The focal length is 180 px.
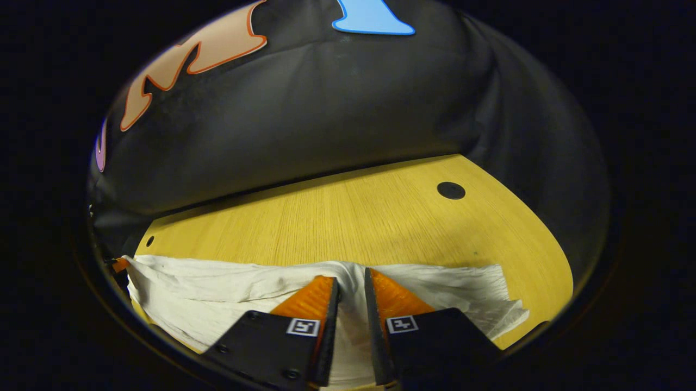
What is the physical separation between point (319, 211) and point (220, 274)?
187mm

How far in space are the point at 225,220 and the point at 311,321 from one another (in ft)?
0.979

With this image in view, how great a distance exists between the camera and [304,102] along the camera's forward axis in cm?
25.6

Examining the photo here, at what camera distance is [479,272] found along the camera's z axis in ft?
0.413

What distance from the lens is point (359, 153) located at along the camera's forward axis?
0.343 m

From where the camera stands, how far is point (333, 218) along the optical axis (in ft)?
0.864

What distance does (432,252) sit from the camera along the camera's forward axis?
19.4cm

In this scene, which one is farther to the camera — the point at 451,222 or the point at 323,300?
the point at 451,222

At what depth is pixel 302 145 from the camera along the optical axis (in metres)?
0.305

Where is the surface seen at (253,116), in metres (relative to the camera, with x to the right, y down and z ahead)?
(-0.168, -0.168, 0.245)

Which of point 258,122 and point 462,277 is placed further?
point 258,122

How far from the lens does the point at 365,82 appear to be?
25.3 cm

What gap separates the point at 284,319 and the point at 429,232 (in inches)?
8.35

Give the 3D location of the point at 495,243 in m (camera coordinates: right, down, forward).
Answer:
(0.208, 0.069, 0.177)

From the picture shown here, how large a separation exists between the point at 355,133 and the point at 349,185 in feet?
0.380

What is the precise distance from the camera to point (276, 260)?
0.203 metres

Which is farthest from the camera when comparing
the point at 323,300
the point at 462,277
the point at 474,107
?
the point at 474,107

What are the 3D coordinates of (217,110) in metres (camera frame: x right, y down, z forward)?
(-0.238, -0.185, 0.210)

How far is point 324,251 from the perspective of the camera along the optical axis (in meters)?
0.216

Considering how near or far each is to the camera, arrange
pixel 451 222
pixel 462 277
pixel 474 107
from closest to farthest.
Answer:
1. pixel 462 277
2. pixel 451 222
3. pixel 474 107

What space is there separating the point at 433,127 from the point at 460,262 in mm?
332

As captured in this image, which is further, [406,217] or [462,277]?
[406,217]

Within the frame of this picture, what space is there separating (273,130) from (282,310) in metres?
0.305
